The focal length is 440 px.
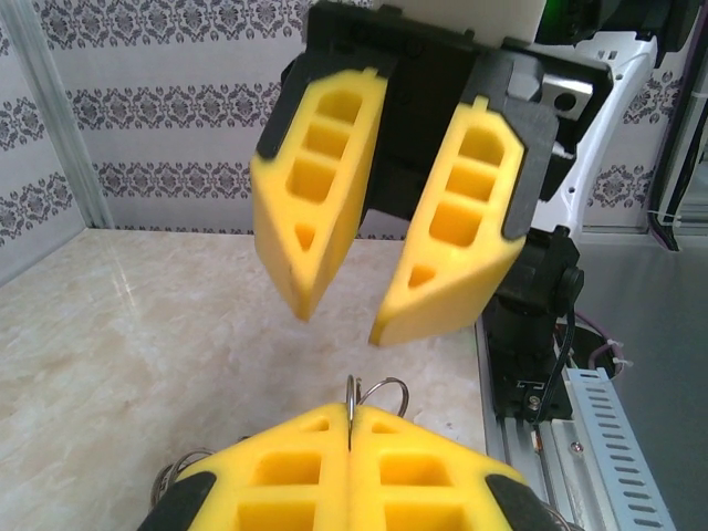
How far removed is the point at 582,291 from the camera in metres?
0.568

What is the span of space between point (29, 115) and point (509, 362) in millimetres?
852

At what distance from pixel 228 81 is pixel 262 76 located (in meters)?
0.061

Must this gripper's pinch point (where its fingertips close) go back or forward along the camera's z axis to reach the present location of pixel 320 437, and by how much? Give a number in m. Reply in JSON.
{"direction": "back", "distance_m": 0.018}

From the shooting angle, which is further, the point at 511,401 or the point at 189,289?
the point at 189,289

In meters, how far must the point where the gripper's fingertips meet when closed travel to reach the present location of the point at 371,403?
0.356

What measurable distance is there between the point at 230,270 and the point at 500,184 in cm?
60.2

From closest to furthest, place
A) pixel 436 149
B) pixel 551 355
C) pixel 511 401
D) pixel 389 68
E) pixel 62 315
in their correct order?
pixel 389 68 → pixel 436 149 → pixel 511 401 → pixel 551 355 → pixel 62 315

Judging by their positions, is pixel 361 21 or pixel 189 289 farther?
pixel 189 289

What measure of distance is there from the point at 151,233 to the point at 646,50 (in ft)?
2.491

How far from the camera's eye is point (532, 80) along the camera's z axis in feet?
0.382

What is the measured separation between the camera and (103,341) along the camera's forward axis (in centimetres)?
54.0

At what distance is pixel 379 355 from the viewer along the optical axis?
0.490 metres

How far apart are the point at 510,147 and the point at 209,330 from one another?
0.501m

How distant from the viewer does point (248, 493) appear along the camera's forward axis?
0.198 ft

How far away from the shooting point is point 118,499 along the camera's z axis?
36.1cm

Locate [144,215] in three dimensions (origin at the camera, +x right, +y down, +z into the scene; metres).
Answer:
(-0.409, -0.109, 0.877)

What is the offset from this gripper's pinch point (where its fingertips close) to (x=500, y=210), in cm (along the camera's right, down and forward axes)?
(3.5, -4.8, 0.7)

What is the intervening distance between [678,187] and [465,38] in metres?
0.685

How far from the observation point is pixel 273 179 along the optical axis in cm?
10.3

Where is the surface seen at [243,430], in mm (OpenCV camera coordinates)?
(-98, 154, 414)

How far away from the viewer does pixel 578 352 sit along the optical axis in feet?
1.577

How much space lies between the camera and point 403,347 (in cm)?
49.8

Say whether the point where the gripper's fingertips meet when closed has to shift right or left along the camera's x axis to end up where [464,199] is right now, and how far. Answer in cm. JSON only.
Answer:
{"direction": "right", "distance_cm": 2.7}

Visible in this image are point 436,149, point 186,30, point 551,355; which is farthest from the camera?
point 186,30

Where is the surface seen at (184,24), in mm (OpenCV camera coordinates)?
(-253, -380, 670)

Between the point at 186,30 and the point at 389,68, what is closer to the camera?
the point at 389,68
